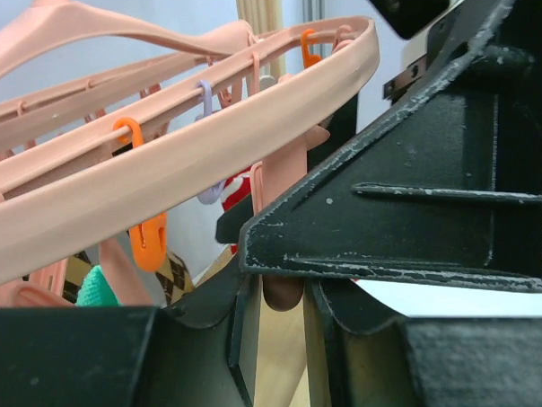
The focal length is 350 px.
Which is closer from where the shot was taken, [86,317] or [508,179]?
[86,317]

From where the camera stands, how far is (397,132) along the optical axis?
9.5cm

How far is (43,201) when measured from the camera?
3.33 inches

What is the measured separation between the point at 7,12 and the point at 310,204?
15.80 inches

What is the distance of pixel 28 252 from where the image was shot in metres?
0.088

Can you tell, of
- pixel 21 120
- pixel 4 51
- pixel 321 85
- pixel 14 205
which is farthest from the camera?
pixel 21 120

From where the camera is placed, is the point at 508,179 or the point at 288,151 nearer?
the point at 508,179

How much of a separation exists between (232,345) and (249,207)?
0.408ft

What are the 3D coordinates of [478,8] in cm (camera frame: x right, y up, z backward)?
(6.0, 5.6, -9.9)

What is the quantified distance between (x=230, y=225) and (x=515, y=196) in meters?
0.130

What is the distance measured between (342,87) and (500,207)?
59 mm

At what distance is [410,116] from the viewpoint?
9.5cm

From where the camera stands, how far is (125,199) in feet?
0.295

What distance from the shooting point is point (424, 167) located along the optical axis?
0.095 meters

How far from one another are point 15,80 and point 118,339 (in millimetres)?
409

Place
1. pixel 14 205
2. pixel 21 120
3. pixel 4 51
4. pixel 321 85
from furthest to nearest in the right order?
pixel 21 120
pixel 4 51
pixel 321 85
pixel 14 205

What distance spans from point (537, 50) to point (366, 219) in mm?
63

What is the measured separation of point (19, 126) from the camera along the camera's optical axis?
0.626ft

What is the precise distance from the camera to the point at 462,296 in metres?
0.560

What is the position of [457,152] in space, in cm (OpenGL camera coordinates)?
(5.2, 1.4, -9.6)

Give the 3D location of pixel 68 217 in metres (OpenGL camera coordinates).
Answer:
(-0.050, -0.004, -0.087)

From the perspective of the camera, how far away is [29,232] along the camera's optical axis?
8.6 cm
